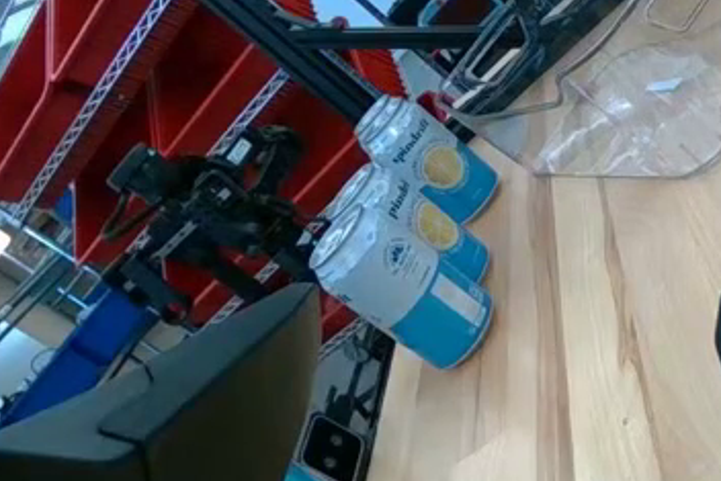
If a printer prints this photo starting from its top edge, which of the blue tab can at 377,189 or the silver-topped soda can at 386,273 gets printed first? The blue tab can
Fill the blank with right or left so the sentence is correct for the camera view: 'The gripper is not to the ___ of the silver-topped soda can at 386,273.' Left
